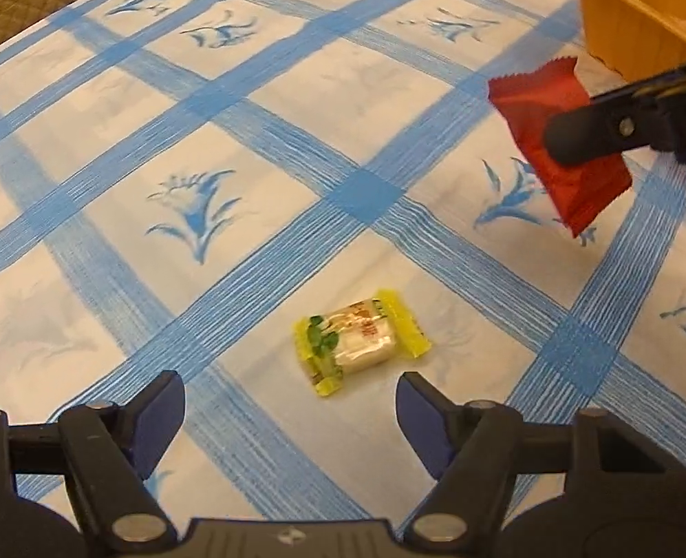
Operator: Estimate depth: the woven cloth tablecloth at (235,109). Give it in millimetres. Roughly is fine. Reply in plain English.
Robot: Estimated at 277 millimeters.
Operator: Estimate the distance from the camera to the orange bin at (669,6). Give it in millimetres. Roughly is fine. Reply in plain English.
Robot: 340 millimeters from the camera.
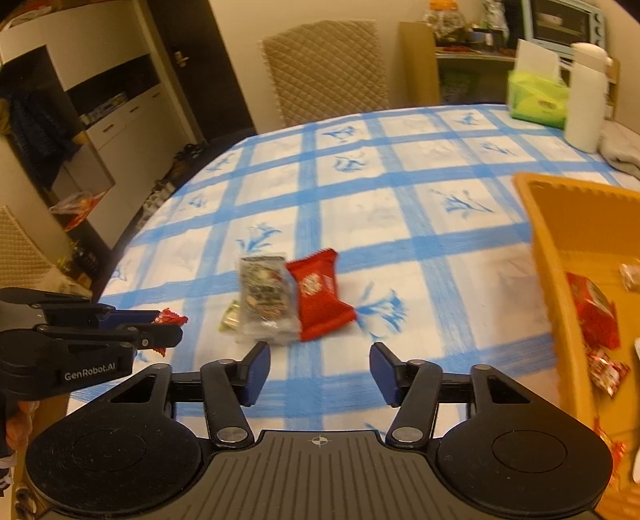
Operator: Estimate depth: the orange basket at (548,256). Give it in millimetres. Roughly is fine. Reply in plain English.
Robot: Estimated at 144 millimeters.
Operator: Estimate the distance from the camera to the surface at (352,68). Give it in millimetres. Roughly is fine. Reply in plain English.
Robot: 901 millimeters from the camera.
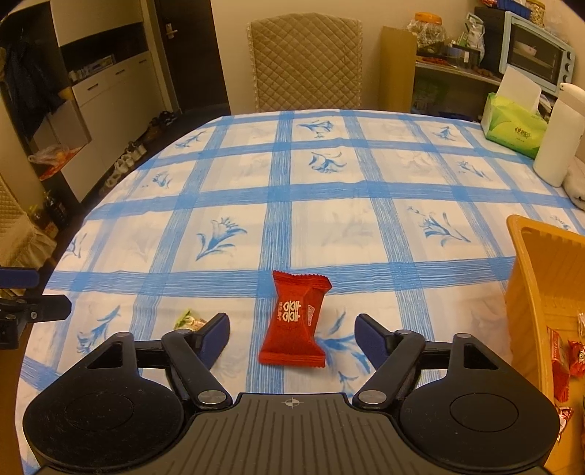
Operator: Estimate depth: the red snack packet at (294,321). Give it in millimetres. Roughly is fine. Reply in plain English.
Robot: Estimated at 173 millimeters.
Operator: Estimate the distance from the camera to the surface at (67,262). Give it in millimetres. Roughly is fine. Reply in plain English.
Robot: 267 millimeters from the camera.
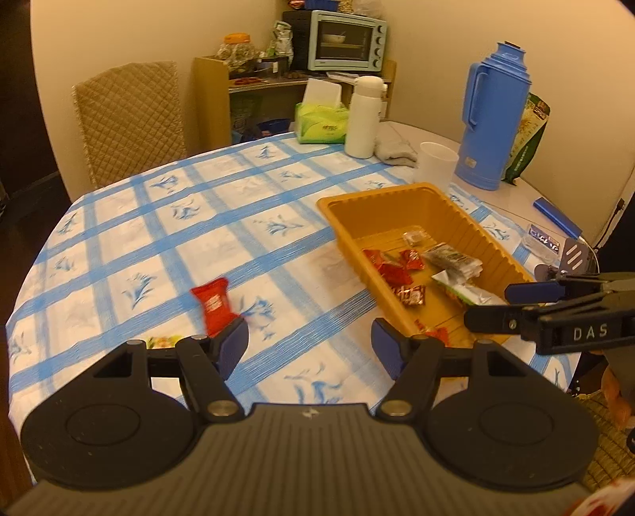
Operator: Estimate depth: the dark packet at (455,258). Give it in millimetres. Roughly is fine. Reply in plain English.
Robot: Estimated at 370 millimeters.
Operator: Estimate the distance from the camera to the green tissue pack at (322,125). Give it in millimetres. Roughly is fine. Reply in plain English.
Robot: 654 millimeters from the camera.
